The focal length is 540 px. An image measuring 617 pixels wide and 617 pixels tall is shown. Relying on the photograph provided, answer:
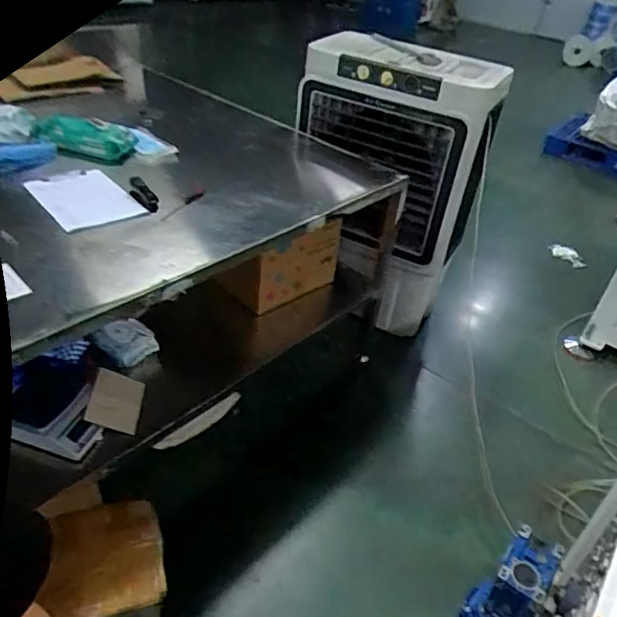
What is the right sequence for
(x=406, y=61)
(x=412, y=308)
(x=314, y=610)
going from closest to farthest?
1. (x=314, y=610)
2. (x=406, y=61)
3. (x=412, y=308)

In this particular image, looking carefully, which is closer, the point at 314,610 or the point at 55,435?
the point at 55,435

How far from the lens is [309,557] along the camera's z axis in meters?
1.502

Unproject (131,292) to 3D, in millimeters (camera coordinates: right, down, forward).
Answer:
(-352, -32, 1074)

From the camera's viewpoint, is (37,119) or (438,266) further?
(438,266)

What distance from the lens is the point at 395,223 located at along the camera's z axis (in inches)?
76.63

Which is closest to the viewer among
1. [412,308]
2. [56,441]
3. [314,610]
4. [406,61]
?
[56,441]

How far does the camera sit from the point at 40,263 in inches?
44.79

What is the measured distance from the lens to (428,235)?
197.8 centimetres

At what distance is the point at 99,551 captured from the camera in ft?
3.989

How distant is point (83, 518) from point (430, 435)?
119.9cm

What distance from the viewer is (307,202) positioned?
58.65 inches

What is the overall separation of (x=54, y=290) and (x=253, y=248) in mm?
426

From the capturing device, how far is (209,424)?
5.683ft

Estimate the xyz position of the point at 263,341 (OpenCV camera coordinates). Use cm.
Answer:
(-14.8, 11.0, 178.9)

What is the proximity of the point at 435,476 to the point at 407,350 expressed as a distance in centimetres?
52.3

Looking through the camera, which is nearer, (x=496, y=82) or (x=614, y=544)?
(x=614, y=544)

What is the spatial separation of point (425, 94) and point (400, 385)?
103.3 centimetres

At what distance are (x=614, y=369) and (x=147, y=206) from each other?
1.904 metres

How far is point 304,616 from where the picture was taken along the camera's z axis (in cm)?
139.7

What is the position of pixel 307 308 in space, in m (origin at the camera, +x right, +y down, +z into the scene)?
(-0.005, 0.002, 2.104)

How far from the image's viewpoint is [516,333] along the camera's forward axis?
2.524 m

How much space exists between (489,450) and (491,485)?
0.513 feet
